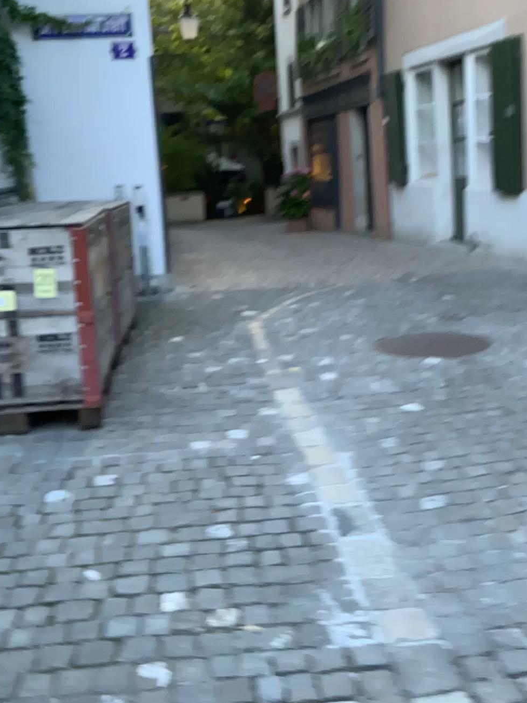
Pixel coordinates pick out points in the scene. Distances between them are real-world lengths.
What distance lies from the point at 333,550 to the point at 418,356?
2263 millimetres

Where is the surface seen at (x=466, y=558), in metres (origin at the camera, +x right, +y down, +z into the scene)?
(0.61, 0.62, 2.63)

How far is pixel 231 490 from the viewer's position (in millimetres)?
3231

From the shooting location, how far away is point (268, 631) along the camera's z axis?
7.60 ft

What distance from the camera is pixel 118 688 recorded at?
213 cm

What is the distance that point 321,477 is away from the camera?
330cm

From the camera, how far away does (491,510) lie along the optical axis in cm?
292

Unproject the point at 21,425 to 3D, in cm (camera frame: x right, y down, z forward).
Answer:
(-113, 34, 410)

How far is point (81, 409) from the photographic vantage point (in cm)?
407

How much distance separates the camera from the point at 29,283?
3.90 meters

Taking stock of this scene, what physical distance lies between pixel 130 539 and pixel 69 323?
136 centimetres

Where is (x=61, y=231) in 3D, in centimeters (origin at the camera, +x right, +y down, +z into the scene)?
(-91, -54, 388)

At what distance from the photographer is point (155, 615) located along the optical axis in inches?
95.3

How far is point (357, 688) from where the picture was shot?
2070 millimetres
